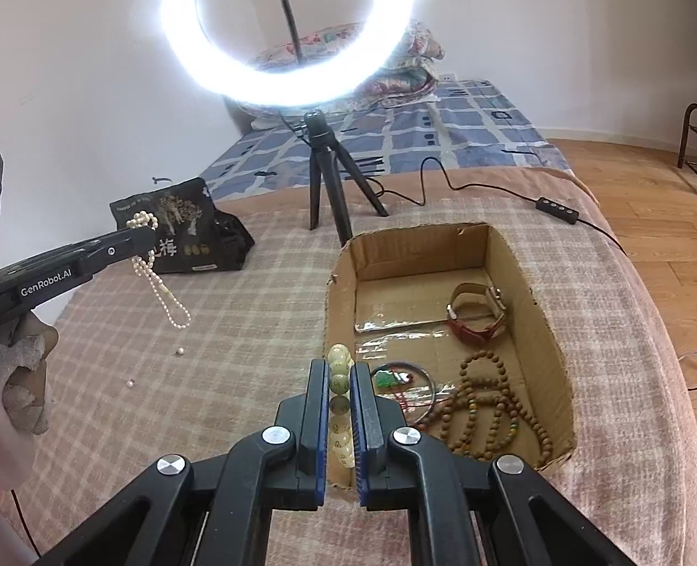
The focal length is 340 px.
camera depth of the checked blanket at (232, 339) (inches) ... 15
the open cardboard box at (538, 318) distance from lens (inches) ... 10
pixel (248, 323) rearward offset from the brown-strapped watch at (476, 317) (inches) ... 3
distance from camera to pixel (360, 42) (inches) ... 11
farther from lens, pixel (426, 276) or pixel (593, 327) ... pixel (426, 276)
nearest to cam (pixel (496, 450)|pixel (75, 389)) ... pixel (496, 450)
sensor-to-pixel (444, 437) distance (inches) ... 9
